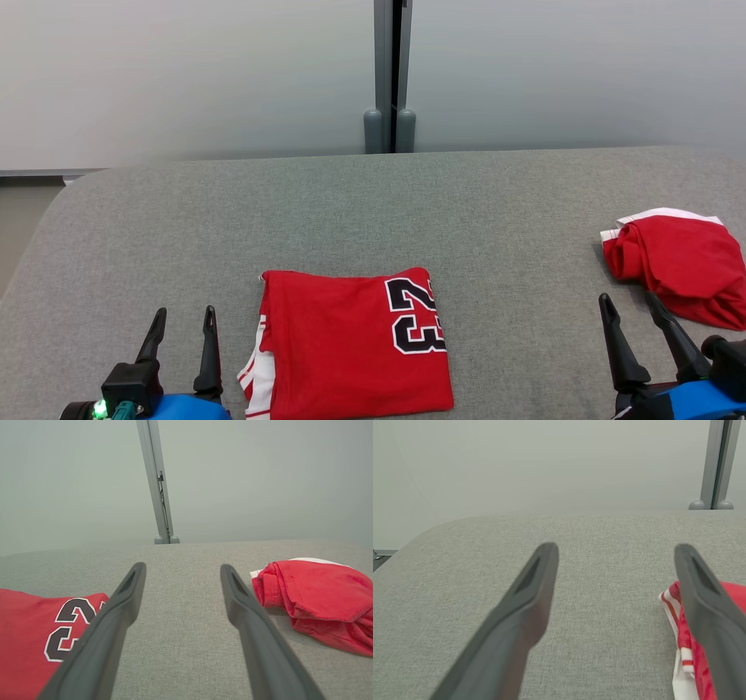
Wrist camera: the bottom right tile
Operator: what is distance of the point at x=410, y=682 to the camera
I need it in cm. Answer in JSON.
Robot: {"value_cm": 26.7}
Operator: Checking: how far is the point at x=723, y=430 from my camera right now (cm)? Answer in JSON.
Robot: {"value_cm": 60.5}
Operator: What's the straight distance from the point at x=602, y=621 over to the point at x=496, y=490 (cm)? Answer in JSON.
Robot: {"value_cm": 63.0}
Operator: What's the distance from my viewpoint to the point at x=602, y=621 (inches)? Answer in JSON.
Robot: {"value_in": 10.9}
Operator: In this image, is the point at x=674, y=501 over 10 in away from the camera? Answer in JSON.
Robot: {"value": true}
